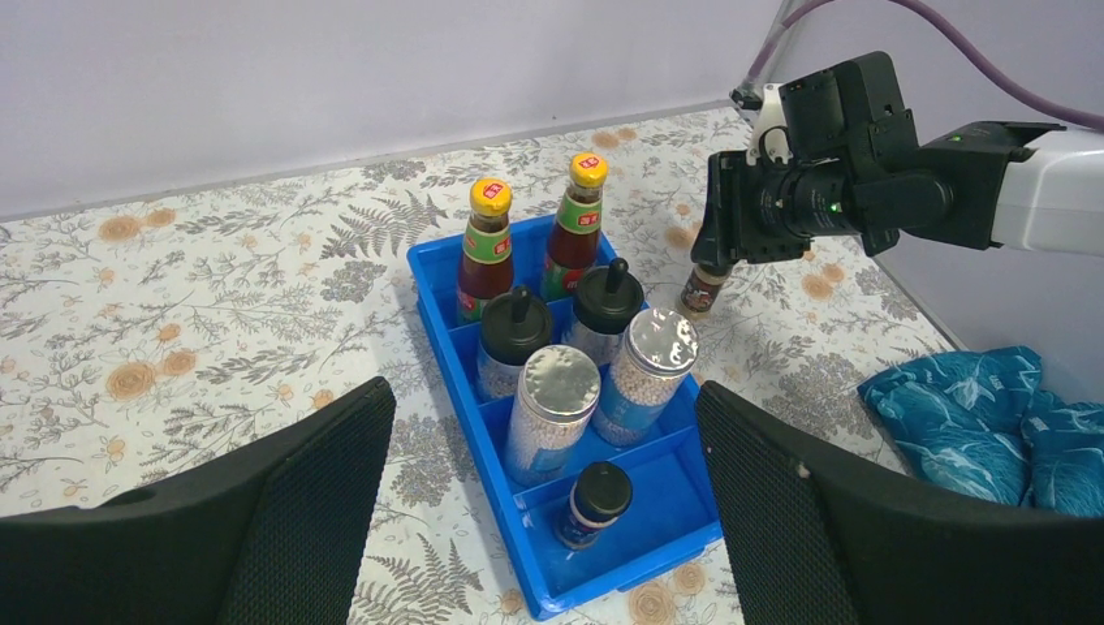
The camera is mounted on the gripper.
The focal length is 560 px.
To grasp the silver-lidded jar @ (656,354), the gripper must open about 0.053 meters.
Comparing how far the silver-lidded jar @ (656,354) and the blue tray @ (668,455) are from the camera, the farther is the blue tray.
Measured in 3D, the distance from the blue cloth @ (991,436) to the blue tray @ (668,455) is 0.320 meters.
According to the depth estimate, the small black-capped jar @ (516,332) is 0.460 meters from the camera.
